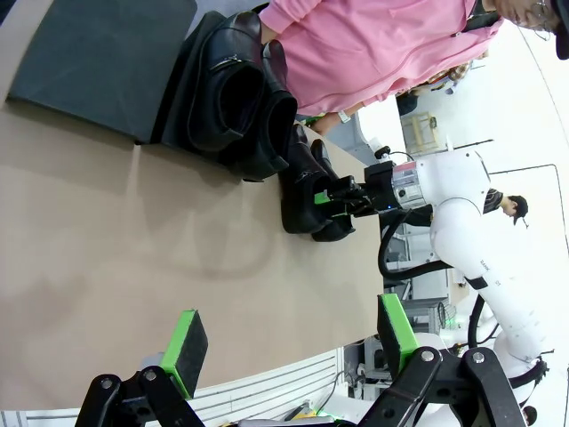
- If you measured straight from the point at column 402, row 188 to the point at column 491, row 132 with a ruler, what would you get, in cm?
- Roughly 425.7 centimeters.
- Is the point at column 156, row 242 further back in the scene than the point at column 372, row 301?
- No.
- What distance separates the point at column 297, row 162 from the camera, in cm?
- Roughly 70.1 centimeters.
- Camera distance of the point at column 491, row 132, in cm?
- Roughly 374.3 centimeters.
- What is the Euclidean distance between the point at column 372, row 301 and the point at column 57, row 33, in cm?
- Roughly 106.1 centimeters.
